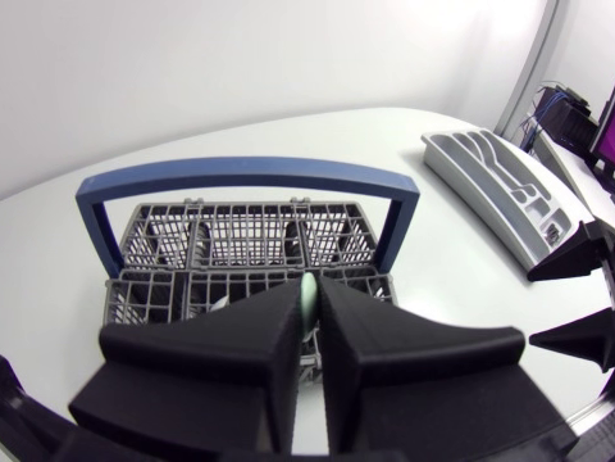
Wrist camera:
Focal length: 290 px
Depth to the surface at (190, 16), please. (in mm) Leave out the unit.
355

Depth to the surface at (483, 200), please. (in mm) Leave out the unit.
441

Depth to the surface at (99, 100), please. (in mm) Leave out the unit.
374

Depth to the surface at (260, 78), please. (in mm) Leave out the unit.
522

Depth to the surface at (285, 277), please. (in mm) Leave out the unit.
215

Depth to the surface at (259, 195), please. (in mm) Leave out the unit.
439

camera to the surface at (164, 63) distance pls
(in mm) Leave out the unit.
397

